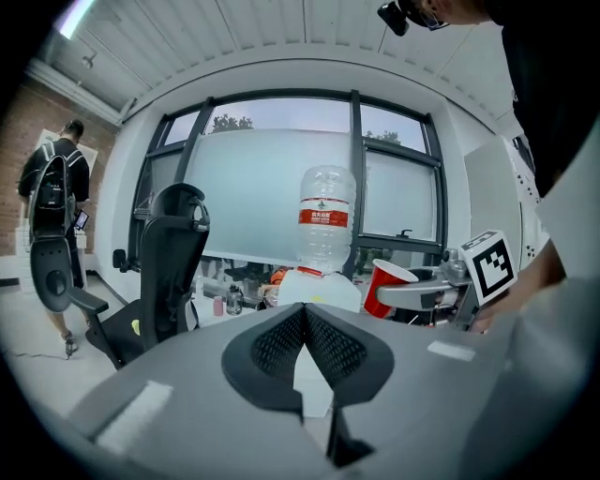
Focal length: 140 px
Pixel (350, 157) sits 107.7 cm from the camera.
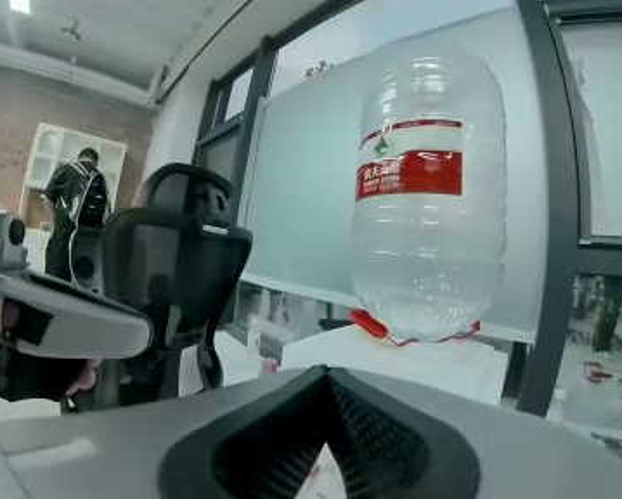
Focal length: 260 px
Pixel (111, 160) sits 241.0 cm from the camera.
